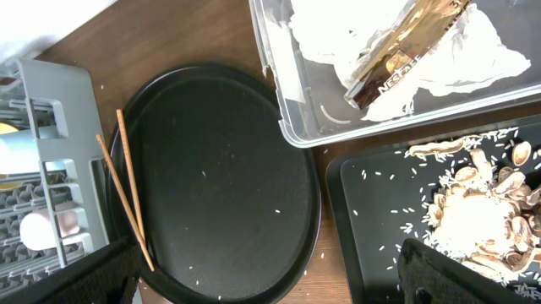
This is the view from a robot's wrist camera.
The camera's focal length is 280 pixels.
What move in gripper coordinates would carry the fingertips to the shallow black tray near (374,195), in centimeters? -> 11.9 cm to the right, 10.2 cm down, 18.9 cm forward.
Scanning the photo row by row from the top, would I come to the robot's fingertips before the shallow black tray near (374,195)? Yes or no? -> No.
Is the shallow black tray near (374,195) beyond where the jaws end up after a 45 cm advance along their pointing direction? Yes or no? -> No.
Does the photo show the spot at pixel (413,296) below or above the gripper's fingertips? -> Below.
